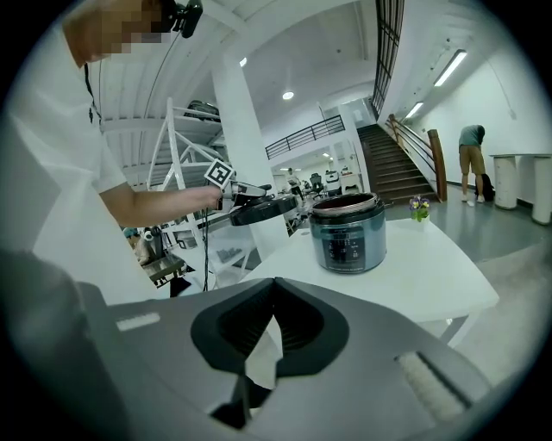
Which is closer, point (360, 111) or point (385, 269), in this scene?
point (385, 269)

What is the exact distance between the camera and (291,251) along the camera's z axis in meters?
0.643

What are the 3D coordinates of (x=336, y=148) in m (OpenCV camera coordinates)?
(2.915, -3.322, 5.652)

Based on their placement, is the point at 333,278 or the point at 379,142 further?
the point at 379,142

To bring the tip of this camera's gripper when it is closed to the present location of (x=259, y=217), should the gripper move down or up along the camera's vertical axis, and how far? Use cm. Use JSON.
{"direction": "up", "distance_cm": 5.0}

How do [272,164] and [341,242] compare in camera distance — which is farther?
[272,164]

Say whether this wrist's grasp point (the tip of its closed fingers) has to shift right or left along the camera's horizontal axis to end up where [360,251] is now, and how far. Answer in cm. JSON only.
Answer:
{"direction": "right", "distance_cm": 22.2}

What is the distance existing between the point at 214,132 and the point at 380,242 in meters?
1.584

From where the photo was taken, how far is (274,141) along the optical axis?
6.821 m

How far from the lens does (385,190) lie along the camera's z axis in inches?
86.81

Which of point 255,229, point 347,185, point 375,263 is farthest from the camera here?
point 347,185

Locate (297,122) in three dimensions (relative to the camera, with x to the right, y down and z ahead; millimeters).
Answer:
(1040, -4904, 5936)

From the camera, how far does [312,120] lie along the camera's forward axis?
5620 mm

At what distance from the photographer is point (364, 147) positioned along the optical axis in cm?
192.8

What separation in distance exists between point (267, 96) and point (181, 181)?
20.601 feet

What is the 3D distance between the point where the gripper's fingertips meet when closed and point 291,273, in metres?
0.402

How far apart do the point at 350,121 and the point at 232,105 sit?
2226mm

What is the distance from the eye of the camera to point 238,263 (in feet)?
5.752

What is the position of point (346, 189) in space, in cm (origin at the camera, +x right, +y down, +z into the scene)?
(146.1, -55.9, 254.8)

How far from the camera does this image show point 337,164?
5.743 metres

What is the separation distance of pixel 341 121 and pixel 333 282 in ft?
24.060

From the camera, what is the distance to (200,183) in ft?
4.980

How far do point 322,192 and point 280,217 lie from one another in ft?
18.299

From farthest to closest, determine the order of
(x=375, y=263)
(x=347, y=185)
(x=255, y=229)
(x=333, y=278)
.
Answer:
(x=347, y=185) > (x=255, y=229) > (x=333, y=278) > (x=375, y=263)

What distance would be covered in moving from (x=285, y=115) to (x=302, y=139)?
169.8cm

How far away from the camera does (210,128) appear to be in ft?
3.440

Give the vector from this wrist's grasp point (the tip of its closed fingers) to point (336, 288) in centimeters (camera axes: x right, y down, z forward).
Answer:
(17.7, 15.6, 22.0)
